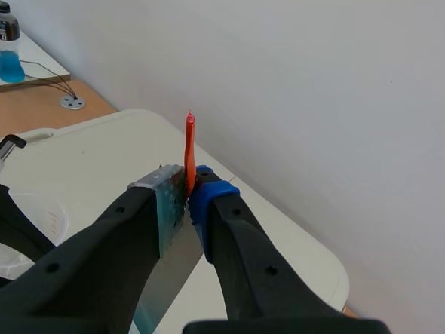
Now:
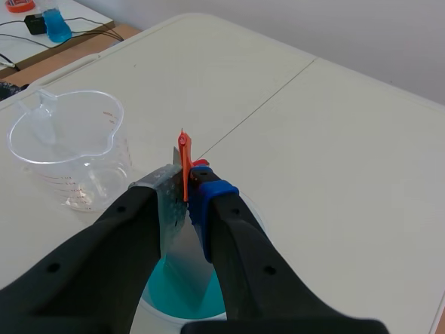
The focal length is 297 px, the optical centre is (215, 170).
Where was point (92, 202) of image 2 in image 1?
hidden
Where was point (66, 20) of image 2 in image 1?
[22, 62]
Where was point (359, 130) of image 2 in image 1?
hidden
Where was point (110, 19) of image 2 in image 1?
[67, 71]
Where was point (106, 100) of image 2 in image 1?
[57, 206]
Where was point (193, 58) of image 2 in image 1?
[137, 155]
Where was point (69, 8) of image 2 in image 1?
[28, 50]
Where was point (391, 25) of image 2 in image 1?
[293, 160]
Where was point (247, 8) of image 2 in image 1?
[192, 110]
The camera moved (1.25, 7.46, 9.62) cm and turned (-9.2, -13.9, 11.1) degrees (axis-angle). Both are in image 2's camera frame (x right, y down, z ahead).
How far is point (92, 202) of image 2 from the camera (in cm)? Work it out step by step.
Match in image 1: hidden, so can't triangulate
Depth ≈ 28.0 cm
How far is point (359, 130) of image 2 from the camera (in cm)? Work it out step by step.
Match in image 1: hidden, so can't triangulate
Depth ≈ 36.3 cm
